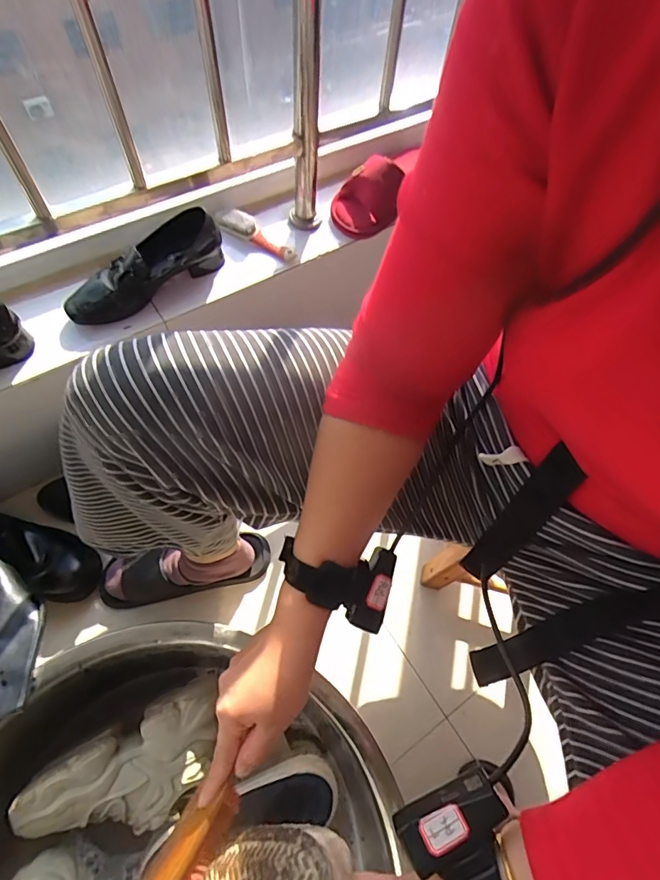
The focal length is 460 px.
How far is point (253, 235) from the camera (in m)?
0.753
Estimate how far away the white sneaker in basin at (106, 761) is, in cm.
57.1
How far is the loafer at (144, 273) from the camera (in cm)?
69.9
